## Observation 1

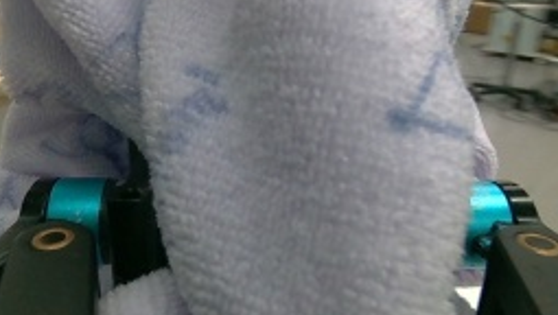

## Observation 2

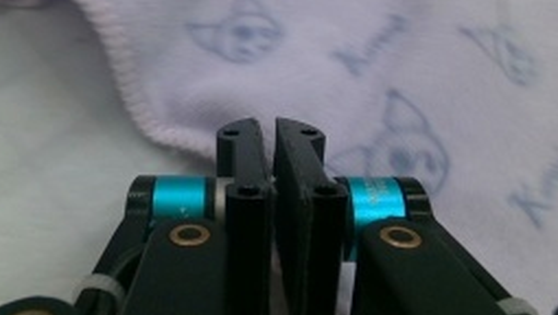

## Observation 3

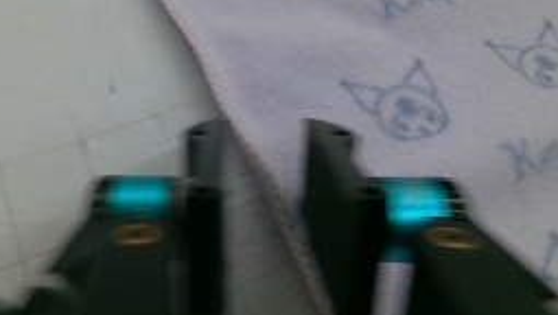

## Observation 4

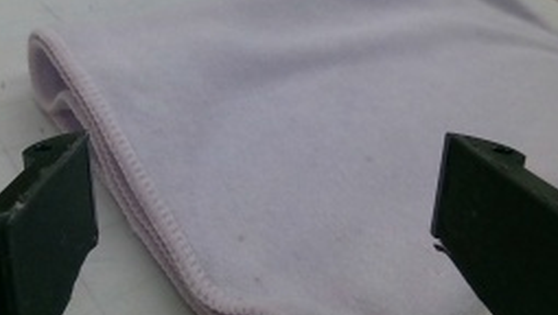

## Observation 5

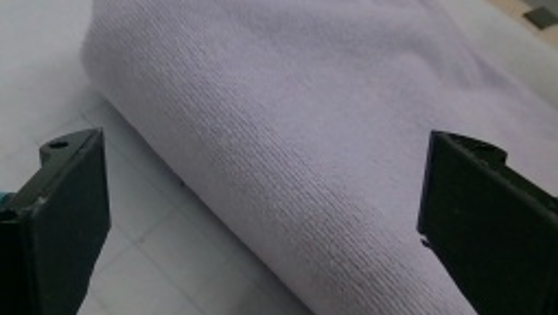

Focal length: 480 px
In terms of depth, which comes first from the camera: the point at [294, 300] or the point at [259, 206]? Comparing how far the point at [294, 300] and the point at [259, 206] are from the camera, the nearer is the point at [259, 206].
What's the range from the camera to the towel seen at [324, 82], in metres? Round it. From the lens, the towel seen at [324, 82] is about 0.16m away.
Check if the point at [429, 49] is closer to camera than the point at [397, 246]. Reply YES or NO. NO.
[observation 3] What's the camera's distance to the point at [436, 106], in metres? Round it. The photo places the point at [436, 106] at a depth of 0.14m.
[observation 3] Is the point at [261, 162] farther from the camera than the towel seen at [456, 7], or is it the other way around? Of the point at [261, 162] and the towel seen at [456, 7], the one sitting further away is the towel seen at [456, 7].
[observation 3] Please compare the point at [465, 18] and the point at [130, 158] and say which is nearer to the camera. Measured from the camera, the closer of the point at [465, 18] and the point at [130, 158] is the point at [130, 158].
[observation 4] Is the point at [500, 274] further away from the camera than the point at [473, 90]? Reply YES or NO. NO.
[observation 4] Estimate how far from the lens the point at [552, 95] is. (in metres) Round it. The point at [552, 95] is at a depth of 0.31m.
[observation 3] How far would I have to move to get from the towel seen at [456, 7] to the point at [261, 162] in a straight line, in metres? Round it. From the towel seen at [456, 7] to the point at [261, 162] it is 0.10m.
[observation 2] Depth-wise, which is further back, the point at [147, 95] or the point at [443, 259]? Between the point at [443, 259] and the point at [147, 95], the one that lies farther from the camera is the point at [147, 95].
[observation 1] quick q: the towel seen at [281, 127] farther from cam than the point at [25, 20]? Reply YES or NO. NO.
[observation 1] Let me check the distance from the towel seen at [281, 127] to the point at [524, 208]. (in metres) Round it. The estimated distance from the point at [524, 208] to the towel seen at [281, 127] is 0.06m.
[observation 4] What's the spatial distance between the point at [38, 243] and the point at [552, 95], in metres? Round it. From the point at [38, 243] to the point at [552, 95] it is 0.32m.
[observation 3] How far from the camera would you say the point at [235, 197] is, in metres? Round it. The distance between the lens and the point at [235, 197] is 0.11m.
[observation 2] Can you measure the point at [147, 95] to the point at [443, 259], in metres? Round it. From the point at [147, 95] to the point at [443, 259] it is 0.07m.
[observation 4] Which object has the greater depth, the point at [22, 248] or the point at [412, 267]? For the point at [22, 248] versus the point at [412, 267], the deeper object is the point at [412, 267].
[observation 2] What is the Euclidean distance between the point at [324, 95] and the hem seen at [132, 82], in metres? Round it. Going straight from the point at [324, 95] to the hem seen at [132, 82] covers 0.05m.
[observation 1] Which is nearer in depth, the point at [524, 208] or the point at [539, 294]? Weighing the point at [524, 208] against the point at [539, 294] for camera distance, the nearer is the point at [539, 294].
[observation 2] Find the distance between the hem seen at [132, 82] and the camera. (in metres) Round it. Measured from the camera, the hem seen at [132, 82] is 0.10m away.
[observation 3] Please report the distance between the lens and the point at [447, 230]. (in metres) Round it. The estimated depth of the point at [447, 230] from the camera is 0.07m.
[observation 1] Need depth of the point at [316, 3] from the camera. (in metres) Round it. The range from the camera to the point at [316, 3] is 0.06m.
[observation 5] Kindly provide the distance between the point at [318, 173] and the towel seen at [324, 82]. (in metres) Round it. Straight-line distance, the point at [318, 173] to the towel seen at [324, 82]: 0.04m.
